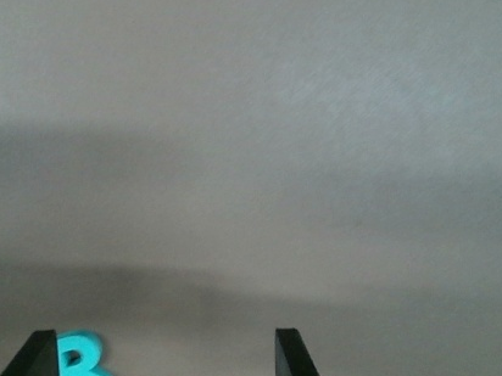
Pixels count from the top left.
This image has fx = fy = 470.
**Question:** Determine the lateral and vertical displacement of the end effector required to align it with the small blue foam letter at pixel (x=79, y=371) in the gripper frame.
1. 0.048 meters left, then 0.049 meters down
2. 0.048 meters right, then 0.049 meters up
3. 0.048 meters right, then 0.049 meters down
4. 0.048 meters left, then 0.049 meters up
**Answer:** 1

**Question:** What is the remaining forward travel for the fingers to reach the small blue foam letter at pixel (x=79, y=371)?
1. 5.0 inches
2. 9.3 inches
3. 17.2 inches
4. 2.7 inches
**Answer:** 4

